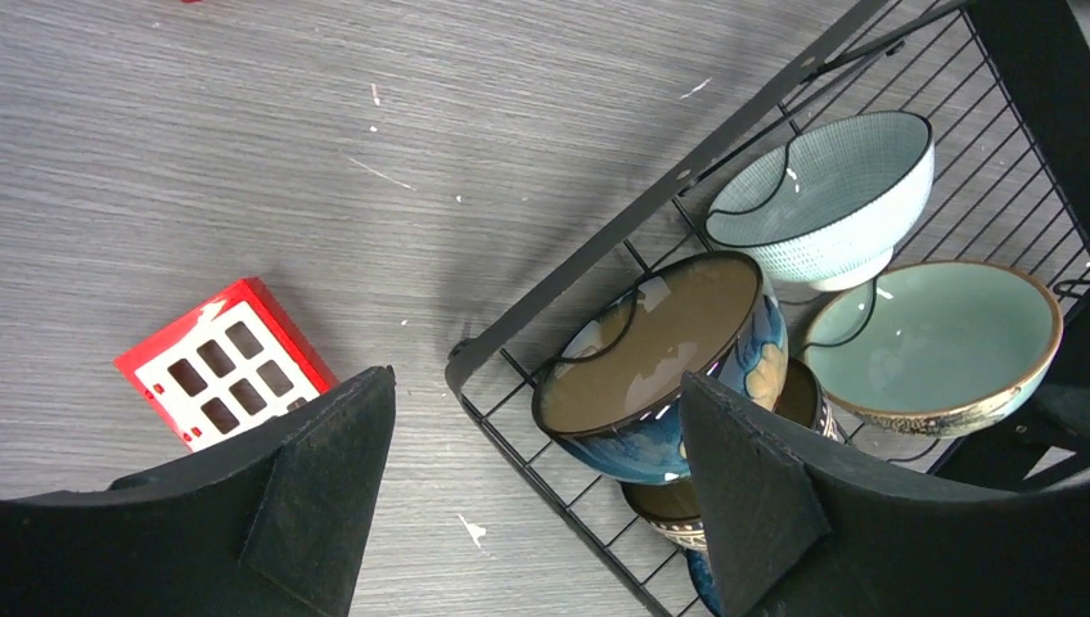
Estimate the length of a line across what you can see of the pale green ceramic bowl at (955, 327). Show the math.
Actual size ≈ 11.1 cm
Opposite edges: (868, 422), (1020, 272)
Size in the image = √((1020 − 868)² + (422 − 272)²) = 214 px
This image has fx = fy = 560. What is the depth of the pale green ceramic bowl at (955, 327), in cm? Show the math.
Distance from the camera = focal length × actual size / size in the image = 560 × 11.1 / 214 = 29.0 cm
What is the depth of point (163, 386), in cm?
24.0
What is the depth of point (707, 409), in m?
0.122
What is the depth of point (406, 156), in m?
0.291
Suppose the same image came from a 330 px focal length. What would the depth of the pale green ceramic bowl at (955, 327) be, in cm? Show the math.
Distance from the camera = focal length × actual size / size in the image = 330 × 11.1 / 214 = 17.1 cm
